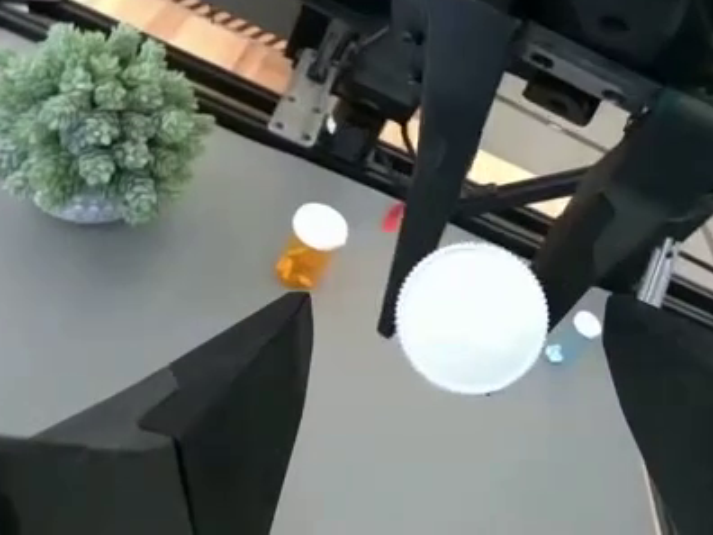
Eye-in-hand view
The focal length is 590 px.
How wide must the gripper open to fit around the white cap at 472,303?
around 0.026 meters
